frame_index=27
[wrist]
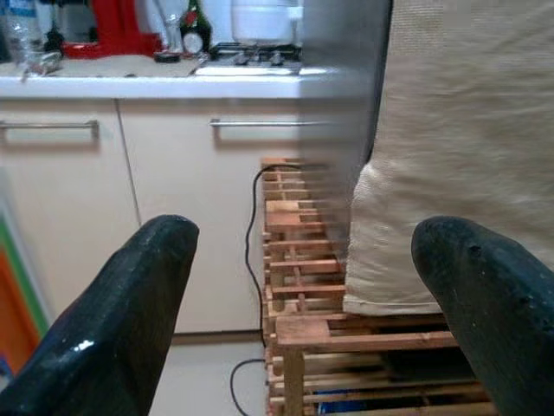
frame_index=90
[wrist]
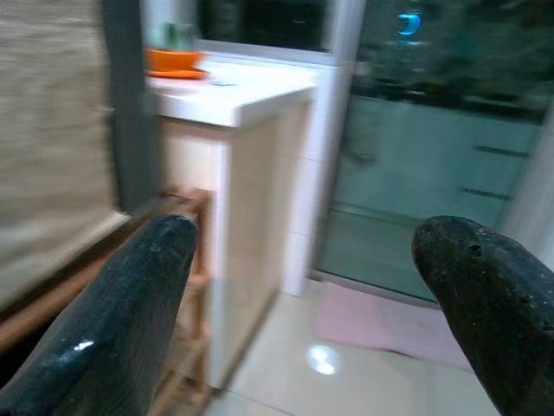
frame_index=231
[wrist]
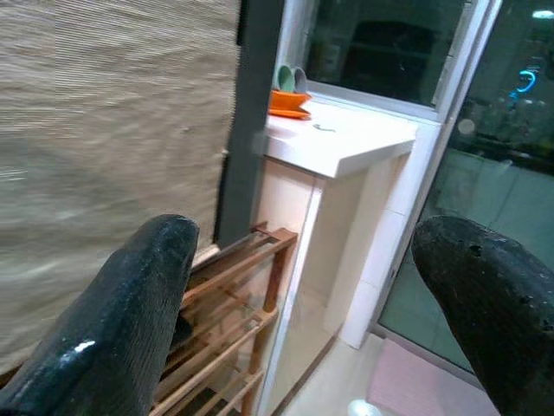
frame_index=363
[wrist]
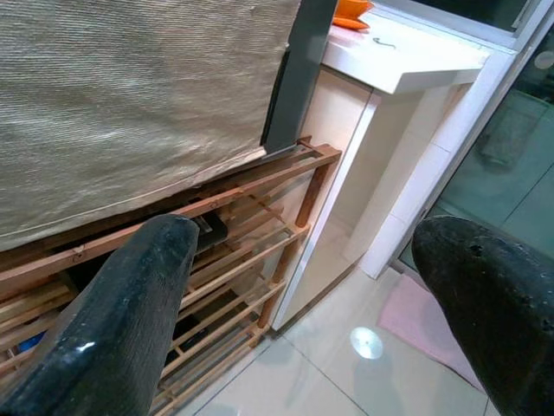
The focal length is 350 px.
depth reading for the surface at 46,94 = 21.8 cm
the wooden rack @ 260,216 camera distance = 70.8 cm
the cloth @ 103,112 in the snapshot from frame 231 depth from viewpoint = 26.3 cm
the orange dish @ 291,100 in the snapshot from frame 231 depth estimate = 85.5 cm
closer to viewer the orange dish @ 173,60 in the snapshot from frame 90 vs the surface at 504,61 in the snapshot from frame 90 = the orange dish @ 173,60 in the snapshot from frame 90
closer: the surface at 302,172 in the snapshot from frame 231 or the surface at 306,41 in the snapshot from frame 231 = the surface at 302,172 in the snapshot from frame 231
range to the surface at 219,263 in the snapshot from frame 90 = 70.1 cm
